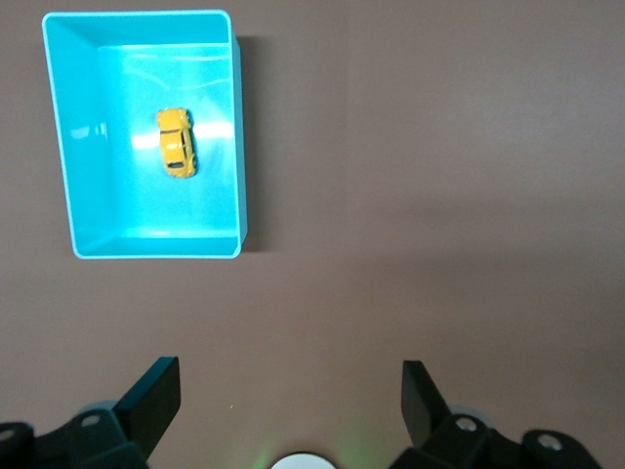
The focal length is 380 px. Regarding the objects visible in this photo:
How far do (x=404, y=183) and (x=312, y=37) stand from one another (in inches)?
10.33

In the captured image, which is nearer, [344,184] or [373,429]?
[344,184]

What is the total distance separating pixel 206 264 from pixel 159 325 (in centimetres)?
14.3

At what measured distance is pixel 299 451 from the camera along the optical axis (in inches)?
27.62

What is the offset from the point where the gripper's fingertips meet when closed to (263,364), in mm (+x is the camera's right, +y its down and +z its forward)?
(-82, 161, 505)

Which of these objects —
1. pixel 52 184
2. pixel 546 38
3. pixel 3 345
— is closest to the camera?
pixel 546 38

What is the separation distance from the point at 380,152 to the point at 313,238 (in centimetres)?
17.4

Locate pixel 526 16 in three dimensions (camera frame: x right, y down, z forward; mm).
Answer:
(314, -330, 557)

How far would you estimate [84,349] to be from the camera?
2.195 feet

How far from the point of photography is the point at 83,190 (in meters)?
0.55

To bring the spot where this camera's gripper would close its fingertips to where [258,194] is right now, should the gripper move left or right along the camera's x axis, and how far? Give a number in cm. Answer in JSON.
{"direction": "left", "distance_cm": 8.2}

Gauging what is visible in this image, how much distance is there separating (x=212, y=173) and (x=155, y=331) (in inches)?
11.63

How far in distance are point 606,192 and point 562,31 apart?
25.9 centimetres

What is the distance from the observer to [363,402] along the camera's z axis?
2.231ft

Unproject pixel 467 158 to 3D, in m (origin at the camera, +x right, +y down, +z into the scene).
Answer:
(0.240, -0.127, 0.597)

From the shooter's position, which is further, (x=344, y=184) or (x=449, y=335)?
(x=449, y=335)

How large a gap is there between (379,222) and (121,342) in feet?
1.63

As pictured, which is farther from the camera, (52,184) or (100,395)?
(100,395)

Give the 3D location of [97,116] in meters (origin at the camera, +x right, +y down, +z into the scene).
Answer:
(-0.337, -0.188, 0.579)

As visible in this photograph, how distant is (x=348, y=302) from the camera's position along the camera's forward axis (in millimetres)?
645

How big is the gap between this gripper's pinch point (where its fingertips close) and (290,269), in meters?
0.47

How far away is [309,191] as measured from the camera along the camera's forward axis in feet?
2.00

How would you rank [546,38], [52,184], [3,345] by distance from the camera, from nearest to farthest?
[546,38]
[52,184]
[3,345]

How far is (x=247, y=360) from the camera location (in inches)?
26.30

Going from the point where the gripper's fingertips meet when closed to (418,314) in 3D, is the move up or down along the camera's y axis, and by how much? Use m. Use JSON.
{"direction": "down", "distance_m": 0.067}

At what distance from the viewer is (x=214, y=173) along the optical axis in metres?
0.61

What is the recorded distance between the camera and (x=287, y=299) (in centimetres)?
64.6
